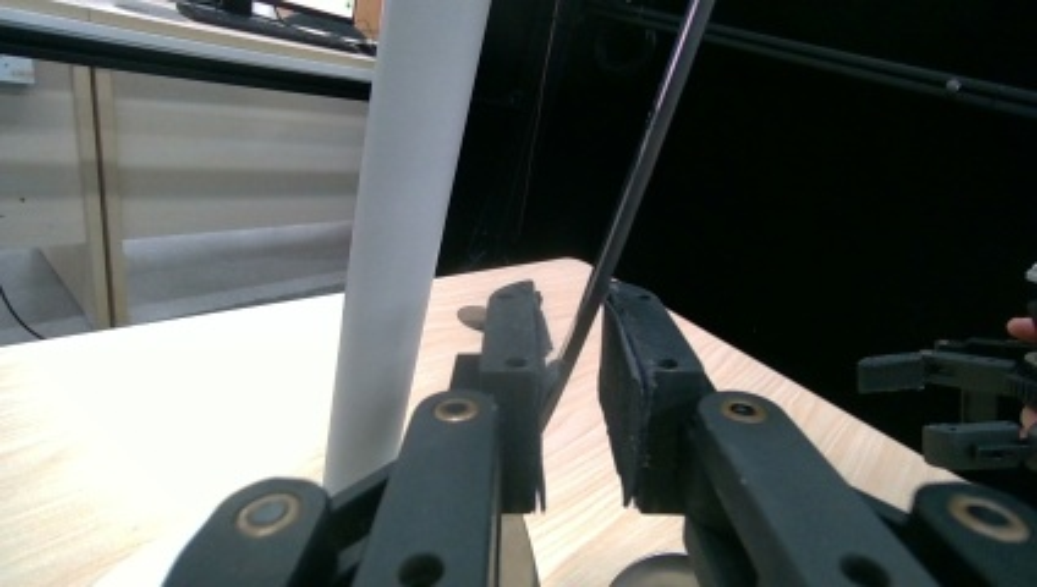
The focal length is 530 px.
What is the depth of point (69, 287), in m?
1.296
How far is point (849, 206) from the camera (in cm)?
105.6
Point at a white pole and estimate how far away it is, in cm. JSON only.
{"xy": [429, 42], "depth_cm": 9.3}
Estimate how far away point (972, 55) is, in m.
0.908
